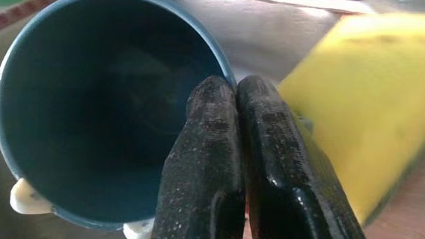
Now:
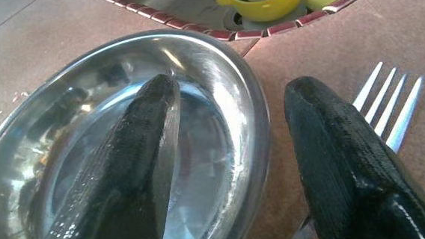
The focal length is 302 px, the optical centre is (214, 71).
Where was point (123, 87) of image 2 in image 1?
out of view
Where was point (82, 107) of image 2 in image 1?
out of view
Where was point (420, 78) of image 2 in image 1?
out of view
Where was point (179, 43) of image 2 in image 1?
out of view
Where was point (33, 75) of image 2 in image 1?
out of view
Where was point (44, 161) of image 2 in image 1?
out of view
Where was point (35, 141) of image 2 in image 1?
out of view
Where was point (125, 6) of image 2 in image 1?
out of view
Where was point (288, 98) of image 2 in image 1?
on the gripper
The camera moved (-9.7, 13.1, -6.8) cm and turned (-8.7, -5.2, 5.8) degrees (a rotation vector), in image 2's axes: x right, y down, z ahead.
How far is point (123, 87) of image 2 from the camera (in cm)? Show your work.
Same point in image 1: out of view, so can't triangulate
Estimated depth ≈ 18.4 cm
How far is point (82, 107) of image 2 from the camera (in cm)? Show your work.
Same point in image 1: out of view, so can't triangulate
Estimated depth ≈ 18.3 cm
